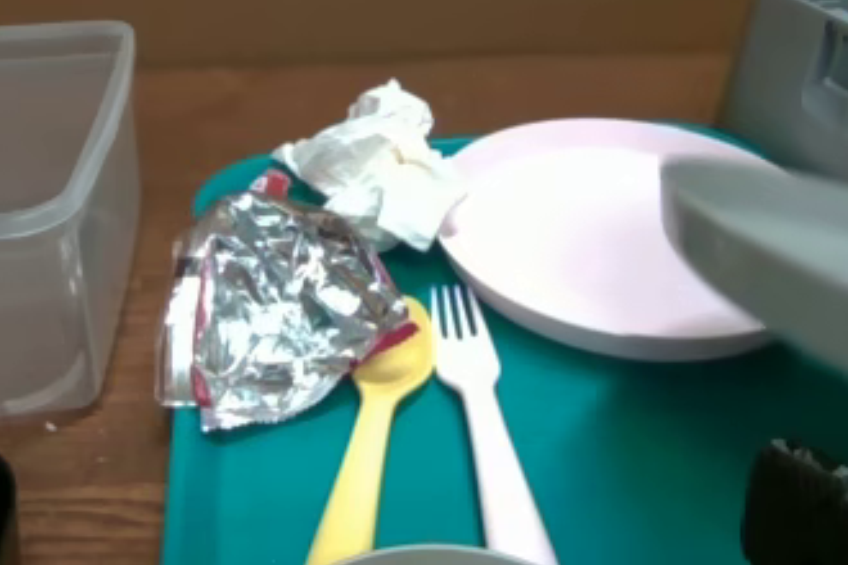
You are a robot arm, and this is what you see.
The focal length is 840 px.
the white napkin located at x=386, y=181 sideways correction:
Right: 1.5 cm.
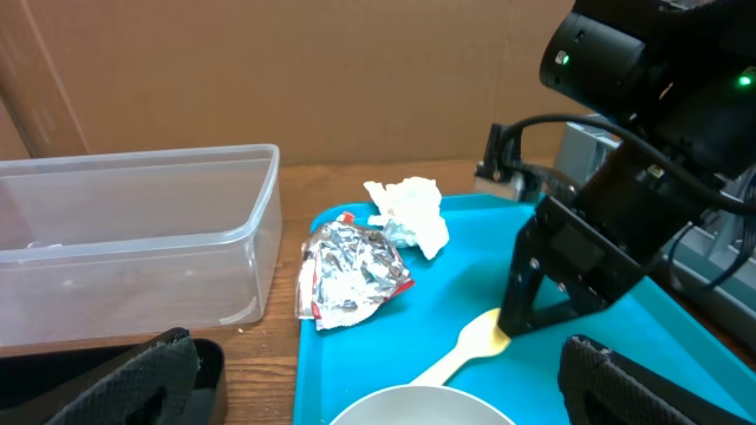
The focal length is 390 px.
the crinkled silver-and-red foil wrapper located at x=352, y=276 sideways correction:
Left: 2.2 cm.
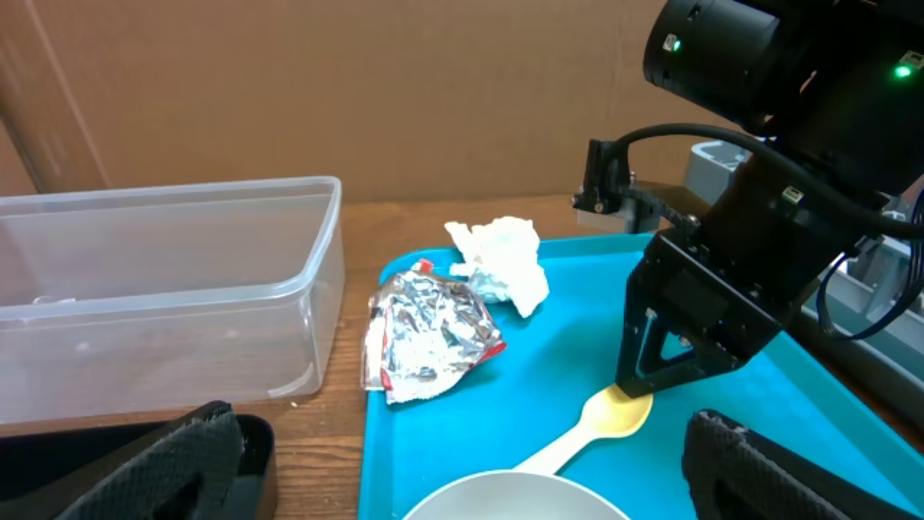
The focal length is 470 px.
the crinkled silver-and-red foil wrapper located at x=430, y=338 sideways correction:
Left: 2.2 cm.
